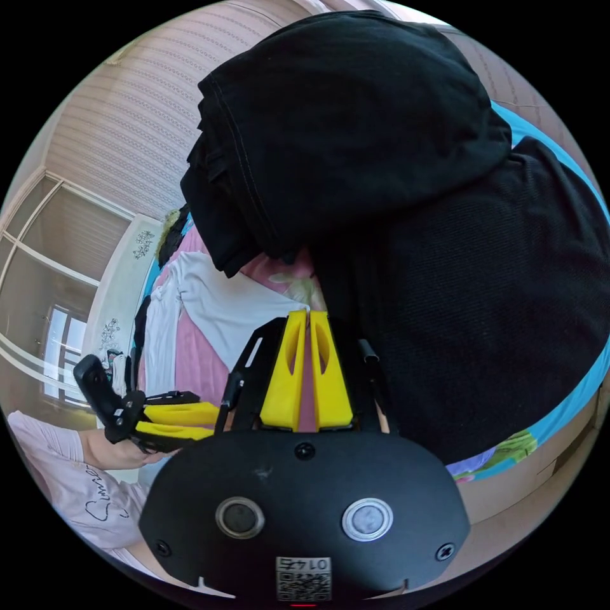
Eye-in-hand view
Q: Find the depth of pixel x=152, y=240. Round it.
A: About 166 centimeters from the camera.
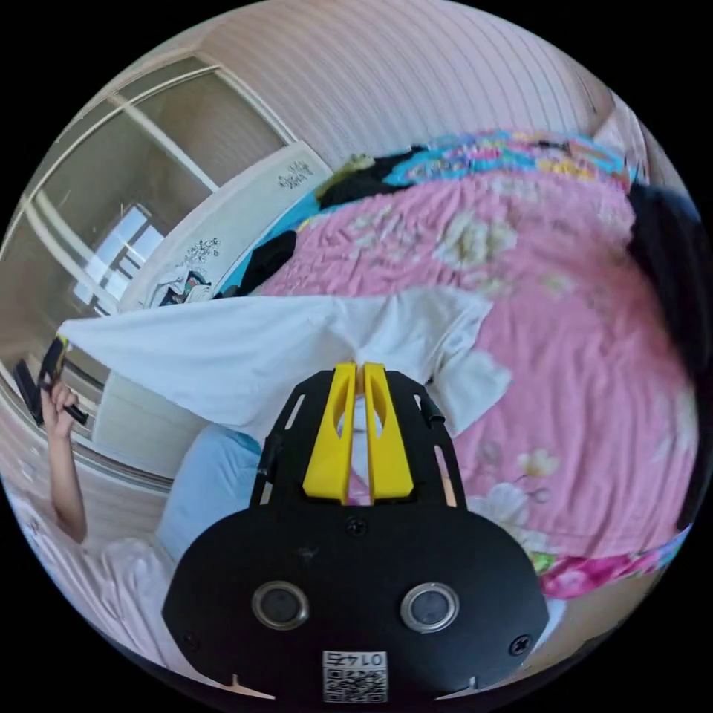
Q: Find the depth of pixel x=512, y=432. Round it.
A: About 22 centimeters from the camera.
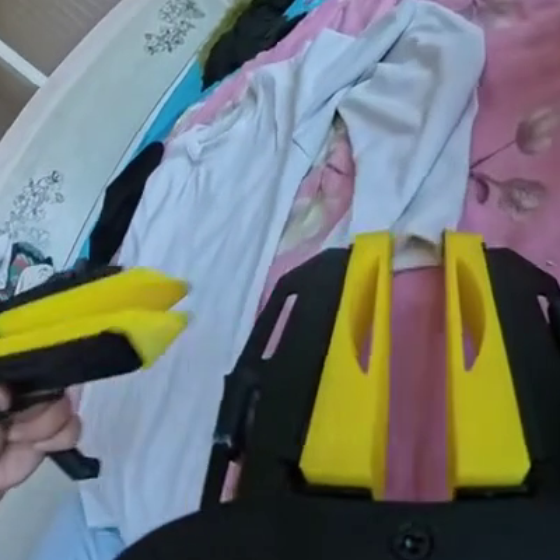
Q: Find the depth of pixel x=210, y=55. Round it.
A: About 138 centimeters from the camera.
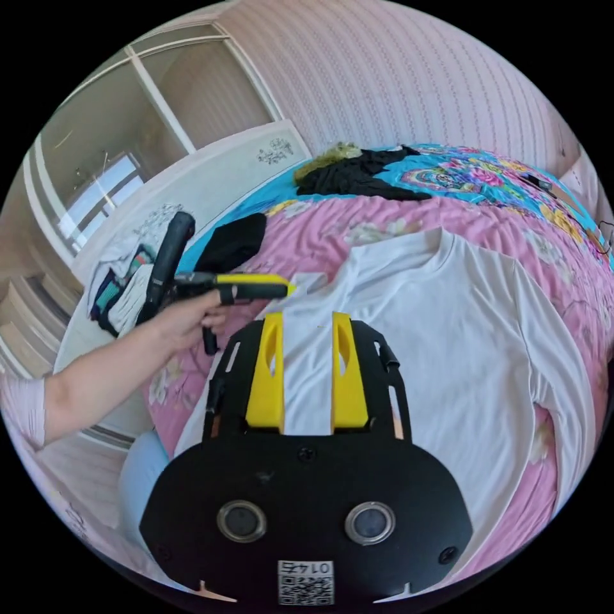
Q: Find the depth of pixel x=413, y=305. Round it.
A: About 28 centimeters from the camera.
